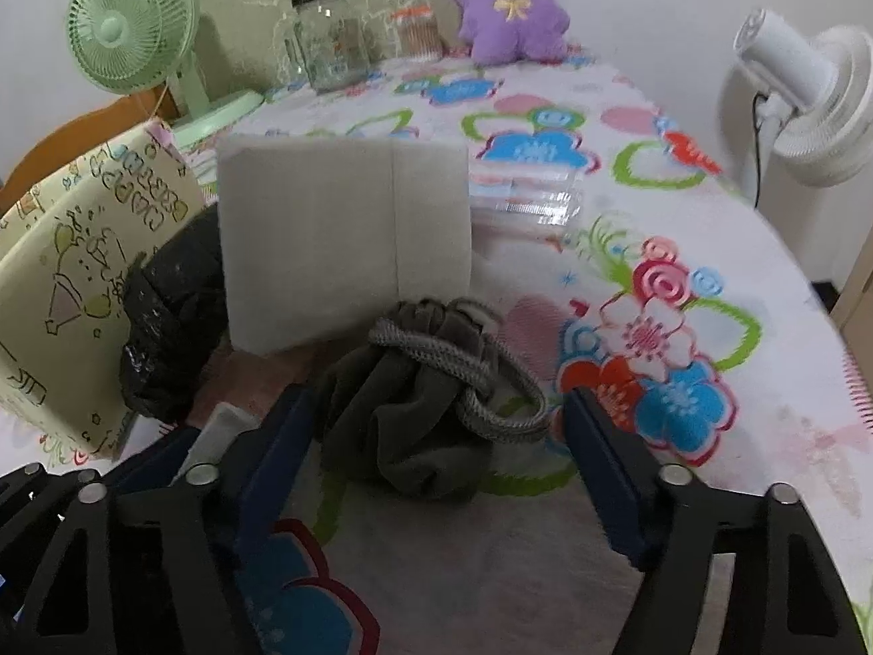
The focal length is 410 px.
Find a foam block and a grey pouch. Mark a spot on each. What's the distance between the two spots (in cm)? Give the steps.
Foam block: at (345, 238), depth ≈ 12.3 cm
Grey pouch: at (422, 415), depth ≈ 10.6 cm
Gap in the image plane ≈ 5.4 cm
Depth gap = 12.3 - 10.6 = 1.7 cm
Straight-line distance = √(gap in the image plane² + depth gap²) = √(5.4² + 1.7²) = 5.7 cm
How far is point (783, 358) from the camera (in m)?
0.117
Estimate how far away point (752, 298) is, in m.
0.141
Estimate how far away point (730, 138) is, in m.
0.603
